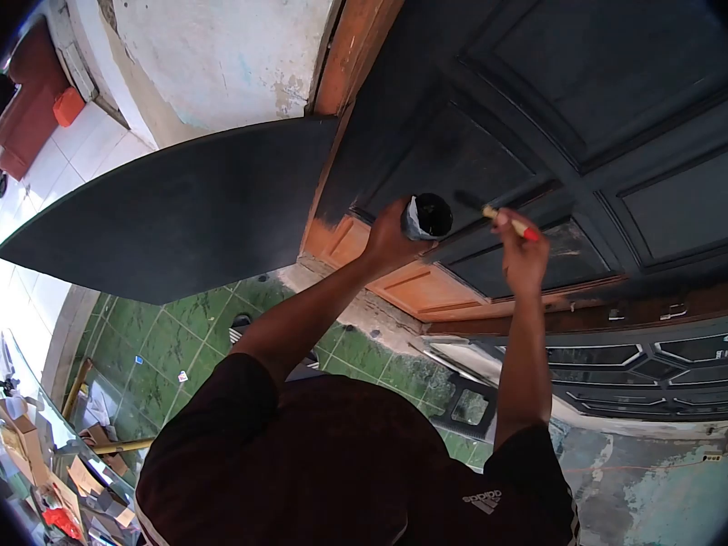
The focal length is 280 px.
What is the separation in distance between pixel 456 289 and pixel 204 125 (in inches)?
39.16

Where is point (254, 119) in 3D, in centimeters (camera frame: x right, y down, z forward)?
(-23.1, -32.2, 49.5)

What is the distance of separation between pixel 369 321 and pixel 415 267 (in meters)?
0.581

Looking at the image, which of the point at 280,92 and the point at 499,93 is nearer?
the point at 499,93

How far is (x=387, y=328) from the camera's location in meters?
1.511

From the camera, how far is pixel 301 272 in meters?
1.436

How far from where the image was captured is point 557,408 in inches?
71.00

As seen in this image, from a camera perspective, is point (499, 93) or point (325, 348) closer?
point (499, 93)

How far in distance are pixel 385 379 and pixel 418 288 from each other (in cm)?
61.9

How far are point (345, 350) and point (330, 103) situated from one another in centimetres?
126.2

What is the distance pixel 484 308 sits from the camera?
0.997 m

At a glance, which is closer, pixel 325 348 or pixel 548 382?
pixel 548 382

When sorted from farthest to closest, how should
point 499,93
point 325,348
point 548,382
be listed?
1. point 325,348
2. point 548,382
3. point 499,93

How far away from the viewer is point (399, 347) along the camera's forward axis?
1528 mm

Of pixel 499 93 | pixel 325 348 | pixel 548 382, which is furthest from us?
pixel 325 348

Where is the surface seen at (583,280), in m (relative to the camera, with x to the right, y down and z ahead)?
(0.572, 0.017, 0.569)

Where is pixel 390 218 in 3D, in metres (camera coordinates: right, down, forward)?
(0.046, -0.097, 0.495)

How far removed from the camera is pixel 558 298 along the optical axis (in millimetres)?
654

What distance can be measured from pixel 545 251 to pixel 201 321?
1.460 m

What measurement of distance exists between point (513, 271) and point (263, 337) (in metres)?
0.366

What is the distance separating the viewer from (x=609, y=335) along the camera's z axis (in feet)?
2.111

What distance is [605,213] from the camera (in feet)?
1.209

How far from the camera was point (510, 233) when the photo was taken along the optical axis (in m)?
0.367
